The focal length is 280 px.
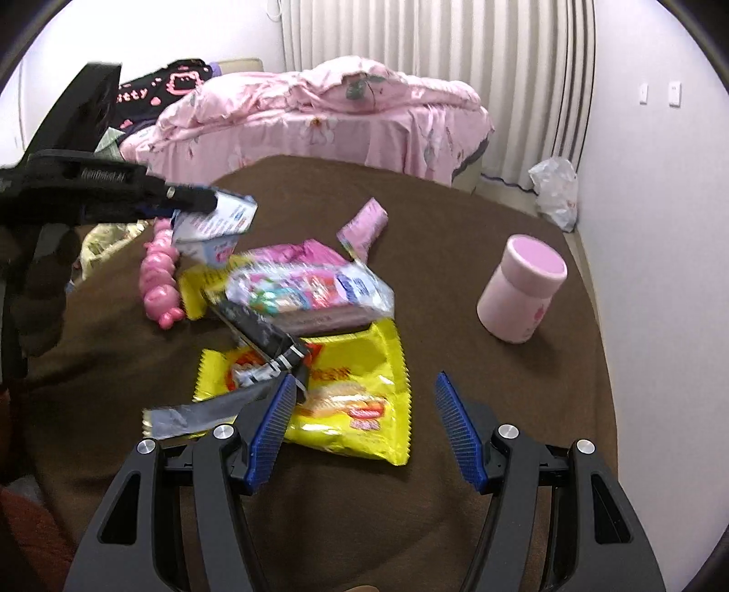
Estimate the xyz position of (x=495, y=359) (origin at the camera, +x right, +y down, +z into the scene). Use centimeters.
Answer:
(9.3, 3.8, 18.4)

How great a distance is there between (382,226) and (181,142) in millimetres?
974

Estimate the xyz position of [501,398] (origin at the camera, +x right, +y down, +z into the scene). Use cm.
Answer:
(8.9, 6.0, 16.2)

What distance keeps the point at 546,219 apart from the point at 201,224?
182.3 centimetres

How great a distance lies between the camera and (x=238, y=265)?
7.66 inches

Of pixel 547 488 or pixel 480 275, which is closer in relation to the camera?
pixel 547 488

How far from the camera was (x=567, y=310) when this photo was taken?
0.229 metres

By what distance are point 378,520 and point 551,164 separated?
1.968 metres

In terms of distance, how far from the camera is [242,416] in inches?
3.24

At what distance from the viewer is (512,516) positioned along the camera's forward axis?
0.043 metres

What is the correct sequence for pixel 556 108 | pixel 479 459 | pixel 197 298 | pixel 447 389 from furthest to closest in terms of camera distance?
pixel 556 108 > pixel 197 298 > pixel 447 389 > pixel 479 459

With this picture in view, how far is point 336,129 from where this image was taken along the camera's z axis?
1.631 ft

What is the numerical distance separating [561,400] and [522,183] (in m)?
2.220

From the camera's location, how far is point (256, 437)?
73mm

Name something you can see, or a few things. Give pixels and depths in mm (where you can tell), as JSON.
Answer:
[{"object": "brown cloth-covered table", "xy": [478, 524], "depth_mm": 104}, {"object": "large yellow snack packet", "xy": [351, 392], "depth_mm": 147}, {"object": "pink wrapper", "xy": [364, 223], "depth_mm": 260}, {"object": "pink segmented toy", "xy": [159, 283], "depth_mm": 179}, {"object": "clear multicoloured packet", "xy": [310, 292]}, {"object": "dark wrapper", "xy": [259, 333], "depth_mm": 144}]

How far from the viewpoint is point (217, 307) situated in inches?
6.37

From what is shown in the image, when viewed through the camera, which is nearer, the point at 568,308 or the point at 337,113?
the point at 568,308

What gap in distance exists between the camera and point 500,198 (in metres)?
1.617
